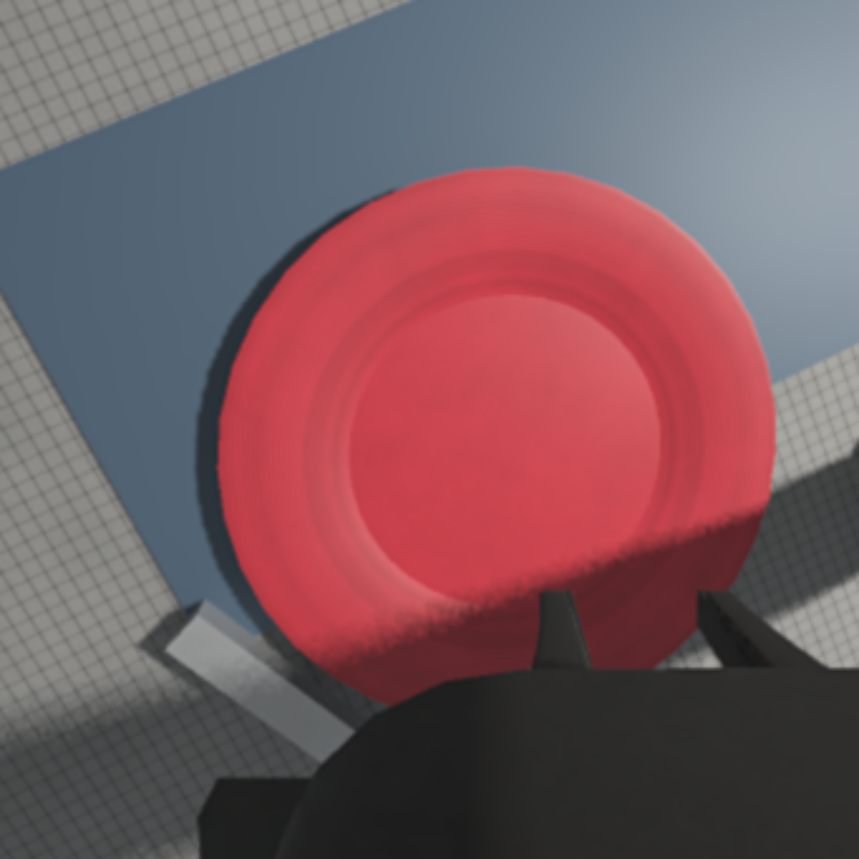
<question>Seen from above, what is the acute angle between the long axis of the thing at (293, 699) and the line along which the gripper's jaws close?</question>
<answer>about 43°</answer>
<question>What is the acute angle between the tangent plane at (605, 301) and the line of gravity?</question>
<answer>about 73°</answer>
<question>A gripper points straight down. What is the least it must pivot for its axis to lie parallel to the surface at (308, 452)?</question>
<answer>about 76°</answer>
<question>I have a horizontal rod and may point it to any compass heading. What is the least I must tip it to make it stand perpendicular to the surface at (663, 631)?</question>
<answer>about 82°</answer>
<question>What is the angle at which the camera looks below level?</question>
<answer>about 78°</answer>
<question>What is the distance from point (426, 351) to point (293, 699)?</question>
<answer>about 174 millimetres</answer>
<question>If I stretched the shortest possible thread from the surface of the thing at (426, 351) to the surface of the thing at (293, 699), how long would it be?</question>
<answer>about 13 millimetres</answer>
